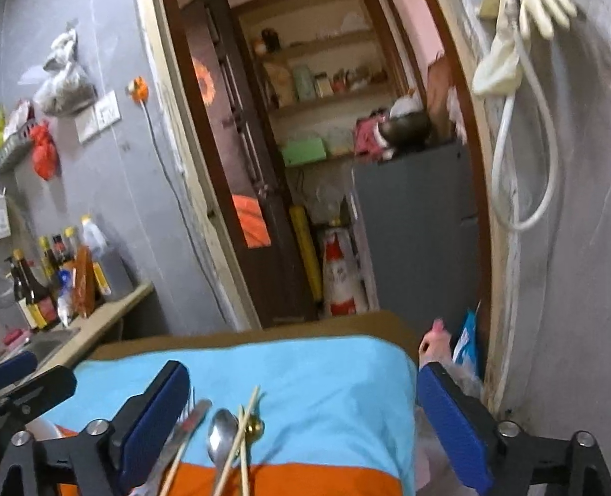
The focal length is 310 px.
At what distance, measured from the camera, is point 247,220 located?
1.583 meters

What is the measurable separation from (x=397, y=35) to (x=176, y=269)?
5.682 ft

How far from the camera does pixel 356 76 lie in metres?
1.720

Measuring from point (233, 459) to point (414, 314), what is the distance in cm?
105.9

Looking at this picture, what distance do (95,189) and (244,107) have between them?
892 millimetres

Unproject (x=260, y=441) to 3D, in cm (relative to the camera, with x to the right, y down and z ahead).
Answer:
(-3.9, 16.7, 22.6)

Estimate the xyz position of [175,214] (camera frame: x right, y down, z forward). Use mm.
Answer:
(-328, -91, 730)

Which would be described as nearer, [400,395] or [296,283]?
[400,395]

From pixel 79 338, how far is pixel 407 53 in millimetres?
1949

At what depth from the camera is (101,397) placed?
0.998ft

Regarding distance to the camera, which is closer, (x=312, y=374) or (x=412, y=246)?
(x=312, y=374)

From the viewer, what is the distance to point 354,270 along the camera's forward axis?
1722 millimetres

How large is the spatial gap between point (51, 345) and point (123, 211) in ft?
1.453

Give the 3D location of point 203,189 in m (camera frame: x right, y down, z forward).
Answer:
(-0.251, -0.150, 0.725)

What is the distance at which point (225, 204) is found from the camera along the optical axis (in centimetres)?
81.0

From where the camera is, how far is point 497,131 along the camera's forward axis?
0.557 metres

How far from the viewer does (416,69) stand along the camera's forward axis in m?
1.437

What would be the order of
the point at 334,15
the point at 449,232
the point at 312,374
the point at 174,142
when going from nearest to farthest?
the point at 312,374, the point at 174,142, the point at 449,232, the point at 334,15

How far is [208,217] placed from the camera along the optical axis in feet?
2.404

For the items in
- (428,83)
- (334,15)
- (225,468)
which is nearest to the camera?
(225,468)

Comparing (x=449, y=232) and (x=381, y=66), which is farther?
(x=381, y=66)

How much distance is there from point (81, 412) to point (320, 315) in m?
1.598

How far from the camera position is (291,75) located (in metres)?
1.763
